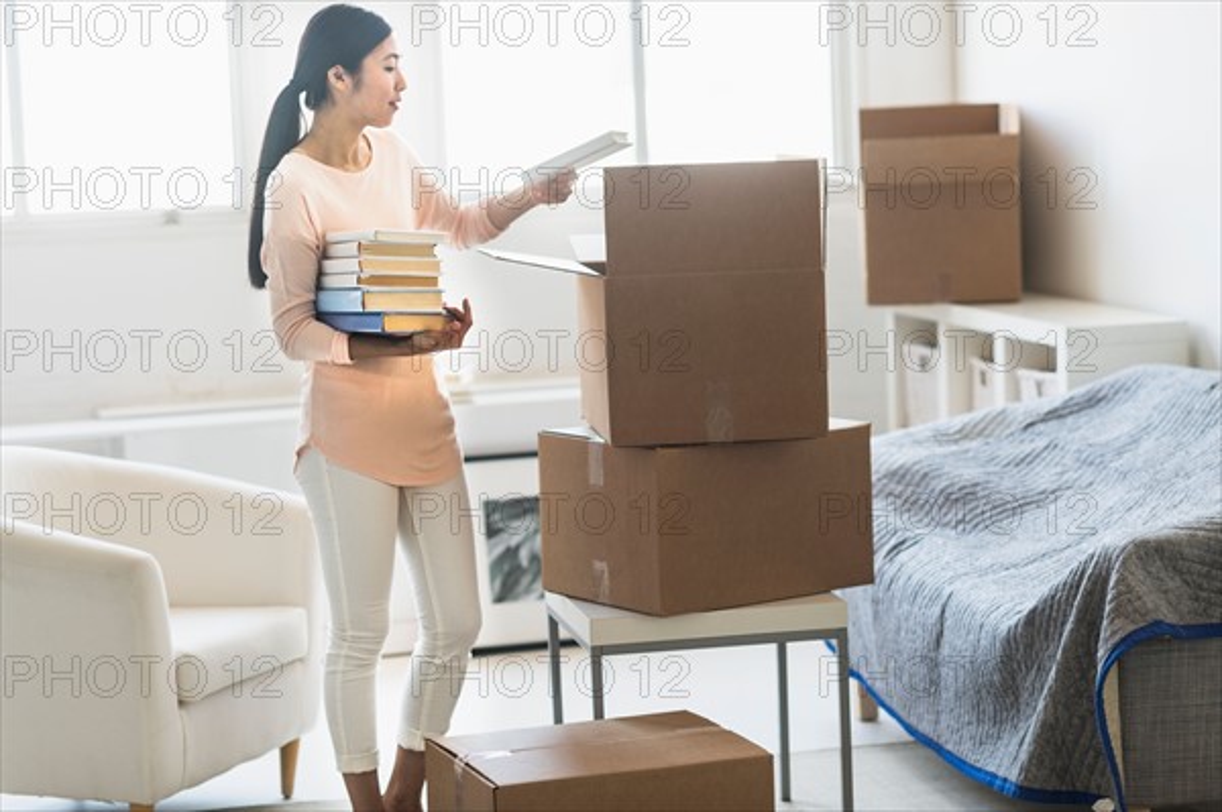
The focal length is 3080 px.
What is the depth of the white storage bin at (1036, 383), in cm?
749.2
